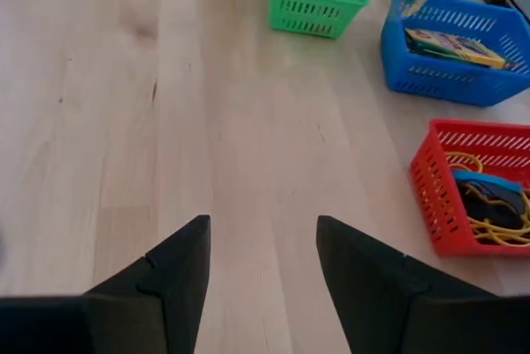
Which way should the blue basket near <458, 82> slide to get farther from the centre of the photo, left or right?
right
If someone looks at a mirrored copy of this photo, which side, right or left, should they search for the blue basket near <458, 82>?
left
